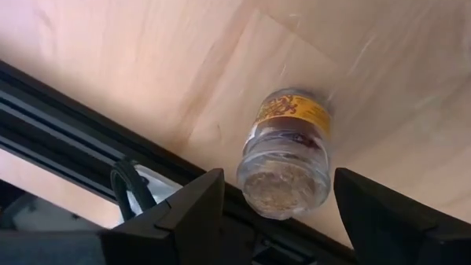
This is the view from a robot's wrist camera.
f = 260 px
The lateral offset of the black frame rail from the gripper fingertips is 0.14 metres to the left.
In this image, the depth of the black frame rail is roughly 0.17 metres.
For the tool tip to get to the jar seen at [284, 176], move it 0.00 metres to the right, 0.01 metres up and 0.01 metres back.
